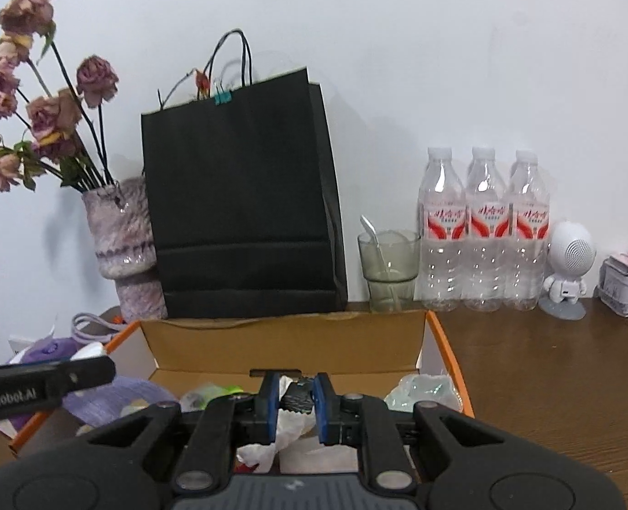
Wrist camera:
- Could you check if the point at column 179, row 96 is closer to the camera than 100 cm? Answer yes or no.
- Yes
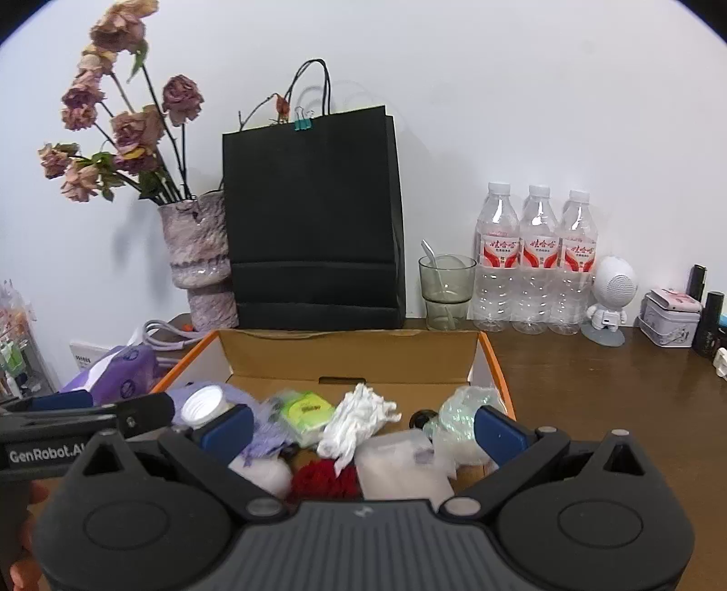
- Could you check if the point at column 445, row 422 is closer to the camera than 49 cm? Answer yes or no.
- Yes
